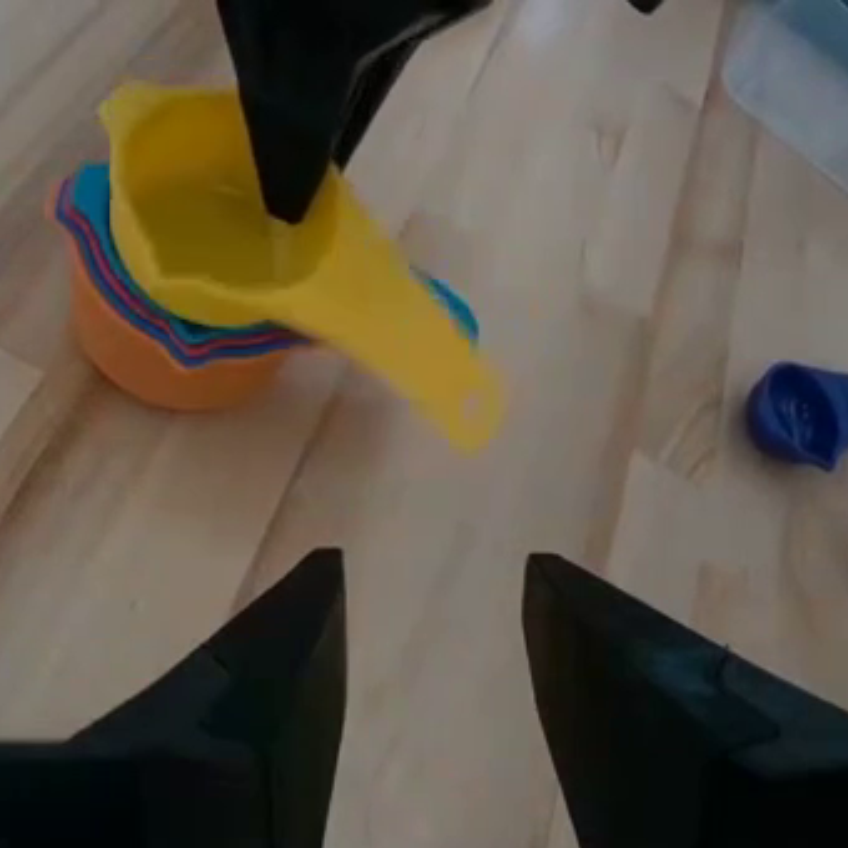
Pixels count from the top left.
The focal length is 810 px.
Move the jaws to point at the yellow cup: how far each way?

The planar move that aligns the end effector with the yellow cup is 5.3cm left and 2.4cm up.

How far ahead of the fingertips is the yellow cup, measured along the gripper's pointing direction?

The remaining forward travel before the fingers are even with the yellow cup is 15.8cm.

